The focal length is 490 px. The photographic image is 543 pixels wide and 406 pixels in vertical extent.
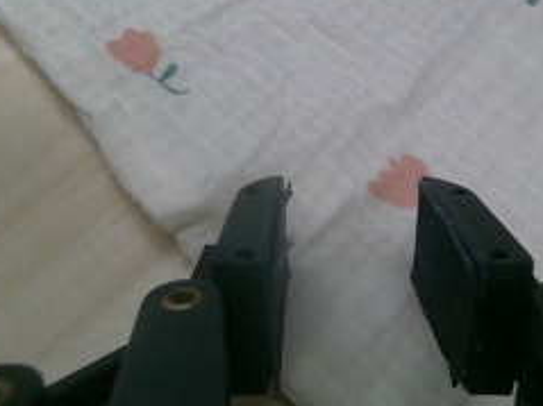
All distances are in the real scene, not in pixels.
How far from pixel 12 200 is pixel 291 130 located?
0.066 m

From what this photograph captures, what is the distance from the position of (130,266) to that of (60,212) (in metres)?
0.021

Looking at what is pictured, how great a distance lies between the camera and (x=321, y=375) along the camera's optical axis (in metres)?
0.086

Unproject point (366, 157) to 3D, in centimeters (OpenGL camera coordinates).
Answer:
(2.2, 1.0, -11.2)

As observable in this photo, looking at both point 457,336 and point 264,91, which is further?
point 264,91

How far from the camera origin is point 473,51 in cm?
14.5

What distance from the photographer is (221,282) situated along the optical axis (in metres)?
0.071

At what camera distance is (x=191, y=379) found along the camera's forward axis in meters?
0.056

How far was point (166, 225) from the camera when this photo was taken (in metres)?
0.099

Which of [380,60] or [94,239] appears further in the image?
[380,60]

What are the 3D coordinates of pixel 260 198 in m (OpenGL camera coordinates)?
(-0.002, 0.001, -0.089)

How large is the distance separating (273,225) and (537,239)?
6.1cm

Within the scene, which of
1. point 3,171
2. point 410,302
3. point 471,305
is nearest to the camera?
point 471,305

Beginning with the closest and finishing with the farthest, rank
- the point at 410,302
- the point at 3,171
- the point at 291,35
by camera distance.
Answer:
1. the point at 410,302
2. the point at 3,171
3. the point at 291,35

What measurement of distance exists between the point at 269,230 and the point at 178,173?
0.105 ft

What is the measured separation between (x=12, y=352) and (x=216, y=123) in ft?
0.205

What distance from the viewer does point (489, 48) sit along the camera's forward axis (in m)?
0.147

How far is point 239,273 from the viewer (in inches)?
2.79

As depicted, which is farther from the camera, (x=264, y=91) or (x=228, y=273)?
(x=264, y=91)

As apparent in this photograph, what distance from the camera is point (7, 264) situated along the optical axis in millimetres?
108

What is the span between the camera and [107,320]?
10.4 cm

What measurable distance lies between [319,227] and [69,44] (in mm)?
82

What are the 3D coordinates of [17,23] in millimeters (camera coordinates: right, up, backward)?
(-71, 51, -140)
